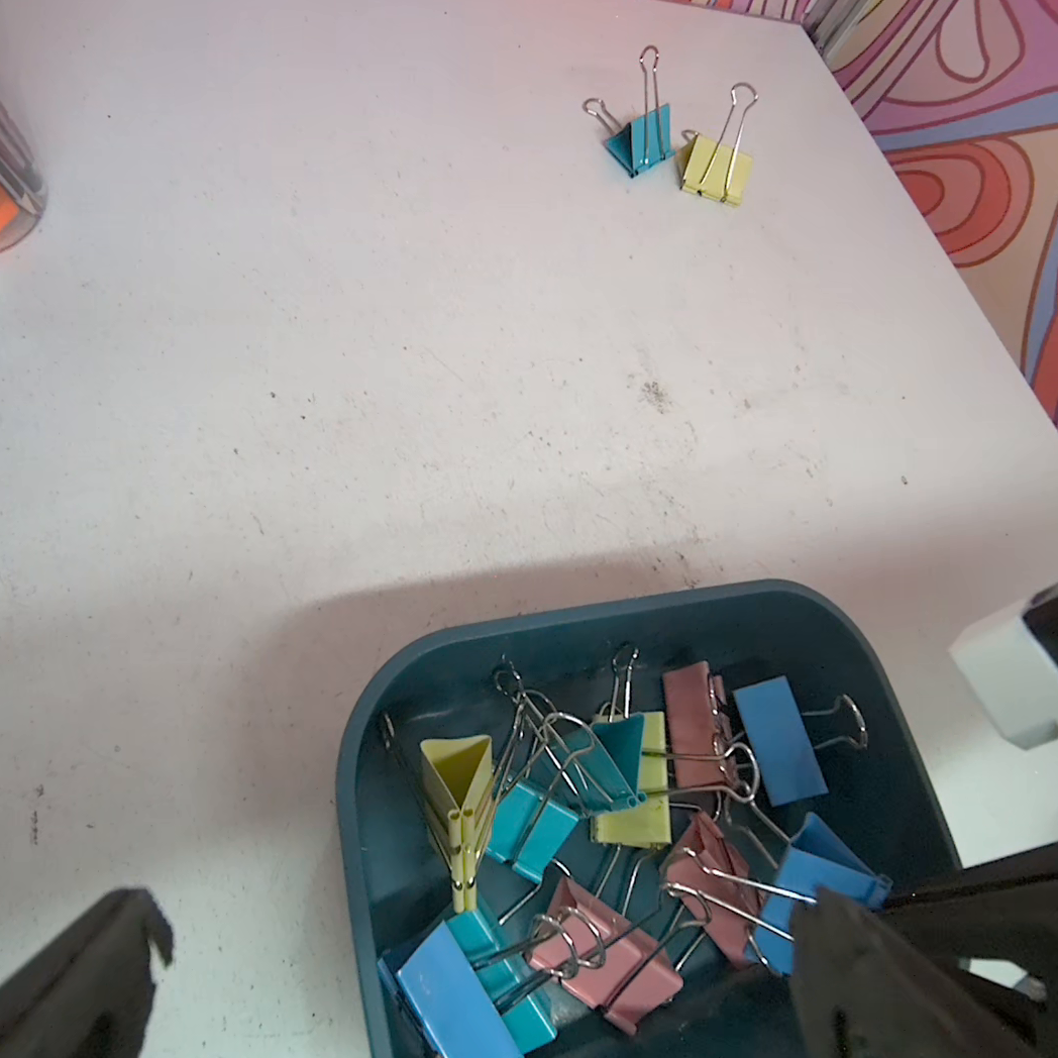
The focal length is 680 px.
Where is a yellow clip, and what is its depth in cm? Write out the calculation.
Location: (455, 775)
Endpoints: (455, 739), (465, 912)
Span in pixels = sqrt((465 - 455)^2 + (912 - 739)^2) = 173 px
True span: about 5.7 cm
Distance = focal length * true span / span in pixels = 680 * 5.7 / 173 = 22.4 cm
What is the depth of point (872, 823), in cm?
30.6
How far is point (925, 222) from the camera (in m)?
0.612
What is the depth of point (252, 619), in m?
0.283
